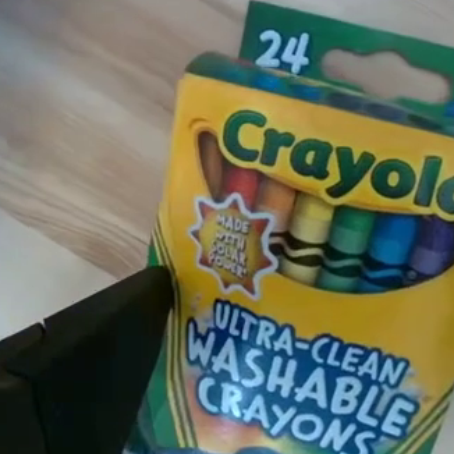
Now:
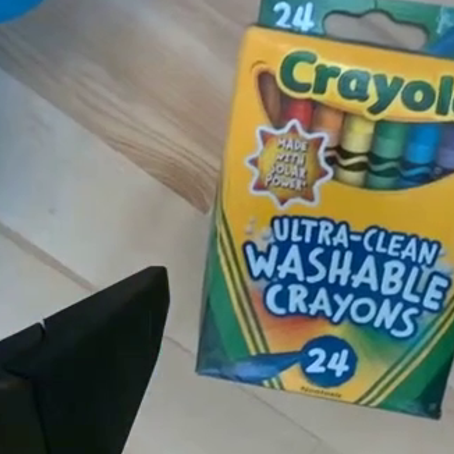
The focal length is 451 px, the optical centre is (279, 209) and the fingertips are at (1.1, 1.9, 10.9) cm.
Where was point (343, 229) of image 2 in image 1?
[287, 333]
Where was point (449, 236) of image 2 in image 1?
[419, 354]
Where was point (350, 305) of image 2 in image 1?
[291, 420]
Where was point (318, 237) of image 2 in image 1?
[256, 337]
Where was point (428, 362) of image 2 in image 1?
out of view
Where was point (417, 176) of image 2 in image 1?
[384, 279]
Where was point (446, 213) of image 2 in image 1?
[418, 328]
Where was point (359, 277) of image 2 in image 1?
[305, 391]
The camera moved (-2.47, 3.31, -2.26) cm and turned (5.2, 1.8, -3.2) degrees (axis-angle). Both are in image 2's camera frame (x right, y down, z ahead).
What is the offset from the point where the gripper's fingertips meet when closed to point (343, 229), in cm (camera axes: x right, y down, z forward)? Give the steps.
Match in image 1: (287, 333)
Lens distortion: small
With the camera's turn undone = (287, 333) rotated by (-5.2, -1.8, 3.2) degrees = (265, 378)
Disparity in y = 378 - 229 = 149 px
Pixels from centre = 378 - 209 = 169 px
Depth = (focal length * move down - pixels from centre * move ahead) / disparity = (451 * 3.31 - 169 * (-2.26)) / 149 = (1492.81 - (-381.94)) / 149 = 1874.75 / 149 = 12.6 cm
Right of the camera = (x - centre x) * depth / focal length = (343 - 279) * 12.6 / 451 = 1.8 cm
Down from the camera = (y - centre y) * depth / focal length = (229 - 209) * 12.6 / 451 = 0.6 cm
Offset = (right, down, depth) - fingertips = (1.8, 0.6, 12.6) - (1.1, 1.9, 10.9) = (0.7, -1.3, 1.7) cm
Is that point where the fingertips would close? no
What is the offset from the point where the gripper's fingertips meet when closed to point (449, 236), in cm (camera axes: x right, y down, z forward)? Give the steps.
Match in image 1: (419, 354)
Lens distortion: small
With the camera's turn undone = (419, 354) rotated by (-5.2, -1.8, 3.2) degrees = (399, 407)
Disparity in y = 407 - 236 = 171 px
Pixels from centre = 407 - 209 = 198 px
Depth = (focal length * move down - pixels from centre * move ahead) / disparity = (451 * 3.31 - 198 * (-2.26)) / 171 = (1492.81 - (-447.48)) / 171 = 1940.29 / 171 = 11.3 cm
Right of the camera = (x - centre x) * depth / focal length = (449 - 279) * 11.3 / 451 = 4.3 cm
Down from the camera = (y - centre y) * depth / focal length = (236 - 209) * 11.3 / 451 = 0.7 cm
Offset = (right, down, depth) - fingertips = (4.3, 0.7, 11.3) - (1.1, 1.9, 10.9) = (3.2, -1.2, 0.4) cm
Is that point where the fingertips would close? maybe
